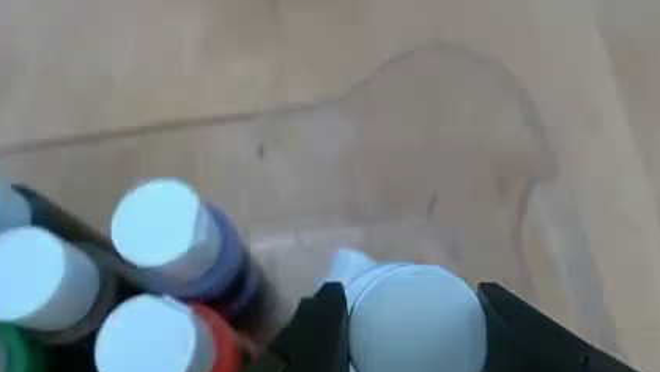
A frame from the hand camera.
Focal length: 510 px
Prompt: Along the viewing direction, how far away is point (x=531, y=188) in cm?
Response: 25.4 cm

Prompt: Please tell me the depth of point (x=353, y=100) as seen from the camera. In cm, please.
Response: 28.4 cm

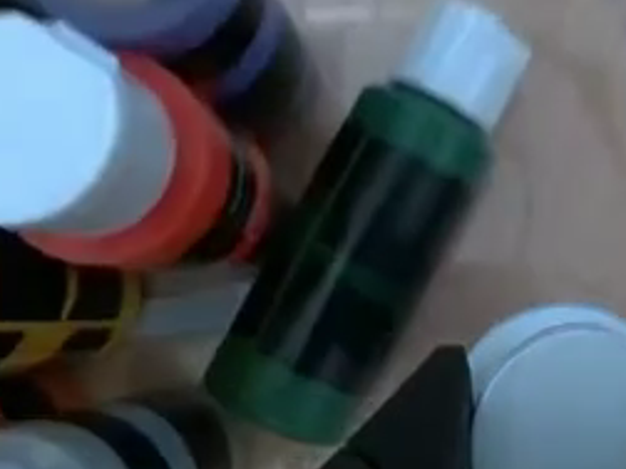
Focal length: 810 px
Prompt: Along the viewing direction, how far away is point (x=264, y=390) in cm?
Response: 16.5 cm

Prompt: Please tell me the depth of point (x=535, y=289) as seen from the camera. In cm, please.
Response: 19.5 cm

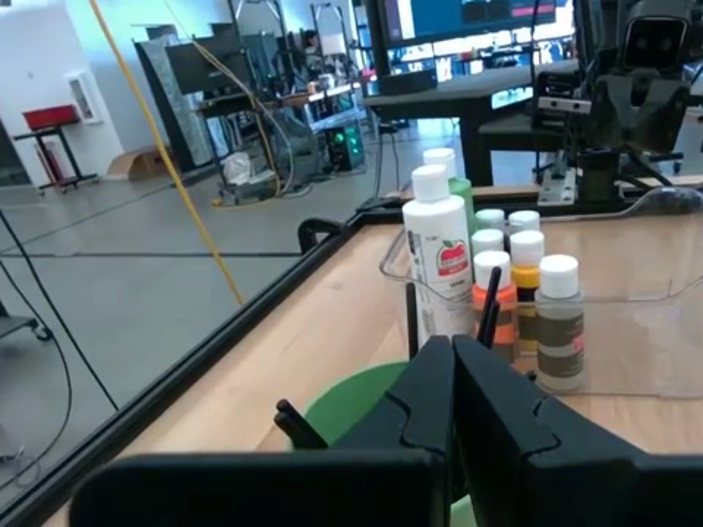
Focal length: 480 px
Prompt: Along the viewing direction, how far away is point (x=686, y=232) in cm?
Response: 39.5 cm

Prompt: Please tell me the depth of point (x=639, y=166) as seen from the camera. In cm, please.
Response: 64.1 cm

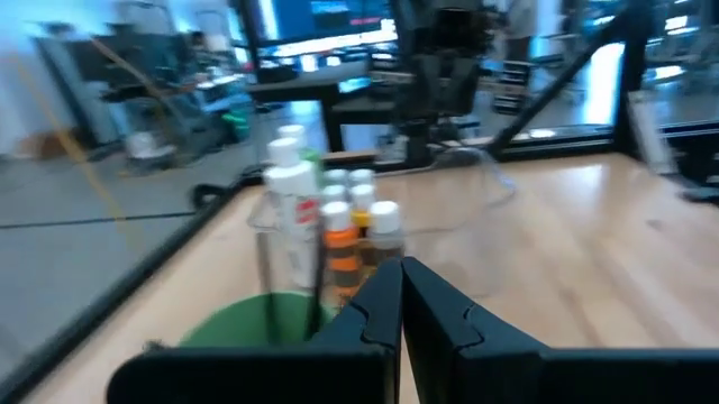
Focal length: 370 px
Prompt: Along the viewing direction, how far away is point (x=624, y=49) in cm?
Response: 59.4 cm

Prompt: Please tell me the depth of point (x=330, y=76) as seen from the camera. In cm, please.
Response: 123.7 cm

